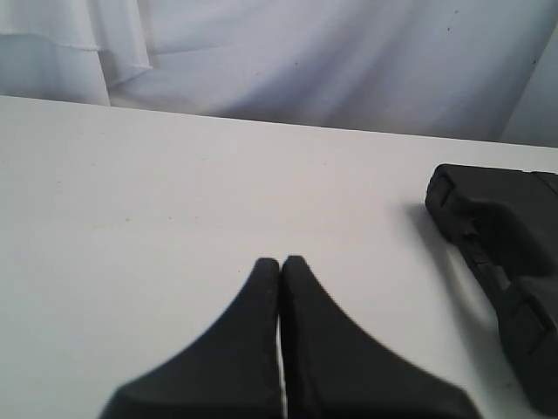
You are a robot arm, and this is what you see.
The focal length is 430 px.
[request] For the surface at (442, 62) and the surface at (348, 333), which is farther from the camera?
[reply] surface at (442, 62)
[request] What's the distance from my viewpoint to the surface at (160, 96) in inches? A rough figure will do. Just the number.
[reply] 34
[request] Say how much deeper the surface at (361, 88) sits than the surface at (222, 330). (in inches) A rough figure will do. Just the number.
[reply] 30
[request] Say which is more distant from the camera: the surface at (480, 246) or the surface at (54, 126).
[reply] surface at (54, 126)
